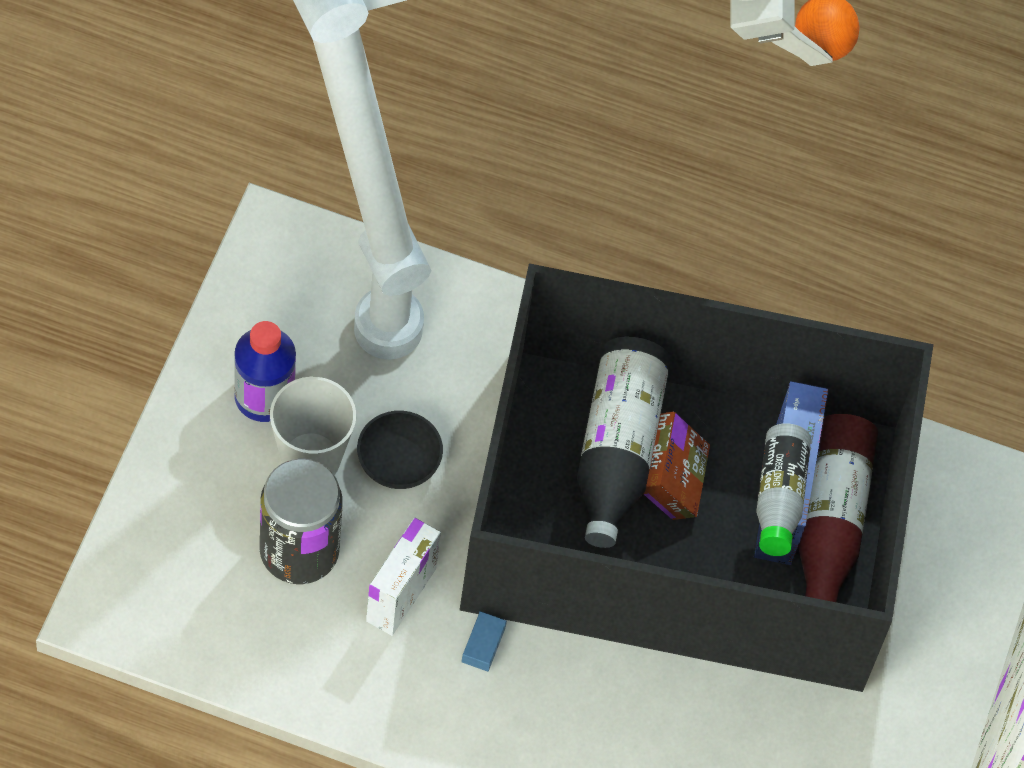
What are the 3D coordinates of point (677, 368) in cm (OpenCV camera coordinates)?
(16.6, -1.6, 352.6)

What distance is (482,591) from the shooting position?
3375 millimetres

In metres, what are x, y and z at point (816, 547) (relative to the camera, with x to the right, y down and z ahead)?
(0.296, 0.159, 3.422)

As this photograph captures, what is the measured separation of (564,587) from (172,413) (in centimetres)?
45.3

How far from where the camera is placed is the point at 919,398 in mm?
3376

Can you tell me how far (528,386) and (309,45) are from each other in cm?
113.9

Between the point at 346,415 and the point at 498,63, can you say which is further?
the point at 498,63

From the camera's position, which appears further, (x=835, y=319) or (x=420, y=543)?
(x=835, y=319)

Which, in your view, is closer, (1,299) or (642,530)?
(642,530)

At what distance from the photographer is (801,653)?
336.3cm

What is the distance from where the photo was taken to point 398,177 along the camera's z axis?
4470 mm

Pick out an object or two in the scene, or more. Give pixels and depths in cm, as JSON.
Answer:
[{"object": "jar", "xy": [300, 521], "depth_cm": 331.0}, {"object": "box", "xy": [677, 468], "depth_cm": 344.9}]

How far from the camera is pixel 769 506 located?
333.3 centimetres

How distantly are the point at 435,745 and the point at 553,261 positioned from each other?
3.904 ft

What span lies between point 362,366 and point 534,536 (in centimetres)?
25.3

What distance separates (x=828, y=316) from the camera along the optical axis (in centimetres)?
442.1

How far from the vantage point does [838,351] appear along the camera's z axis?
3435mm

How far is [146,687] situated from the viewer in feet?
11.102
